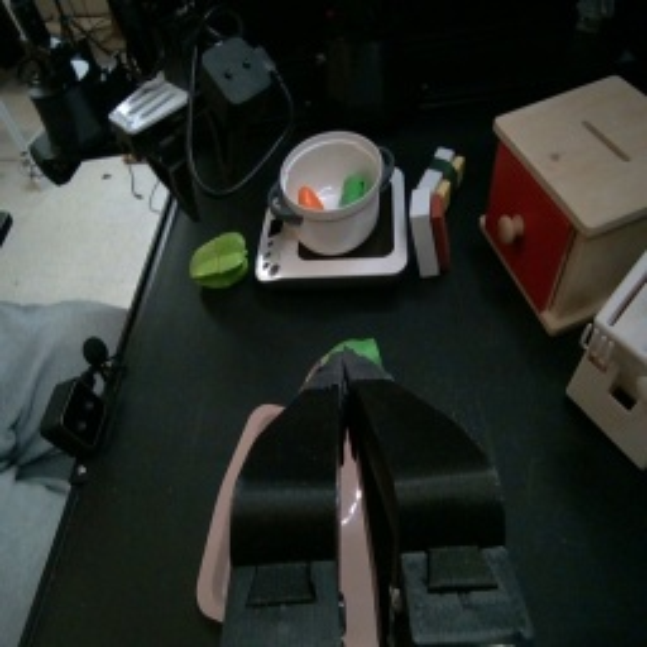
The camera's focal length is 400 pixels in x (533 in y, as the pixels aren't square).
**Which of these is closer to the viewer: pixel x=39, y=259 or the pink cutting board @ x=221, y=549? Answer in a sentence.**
The nearer one is the pink cutting board @ x=221, y=549.

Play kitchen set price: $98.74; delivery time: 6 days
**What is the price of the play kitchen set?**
The play kitchen set costs $98.74.

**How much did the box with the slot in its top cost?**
Can't tell from the photo.

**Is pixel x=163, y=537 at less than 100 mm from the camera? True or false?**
false

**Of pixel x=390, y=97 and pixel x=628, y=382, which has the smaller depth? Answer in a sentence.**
Pixel x=628, y=382 is closest.

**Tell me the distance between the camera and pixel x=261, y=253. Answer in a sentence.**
It's about 463 mm away.

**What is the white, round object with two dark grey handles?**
It is a toy cooking pot.

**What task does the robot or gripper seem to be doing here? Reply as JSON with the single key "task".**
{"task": "handling toy food in a play kitchen setup"}

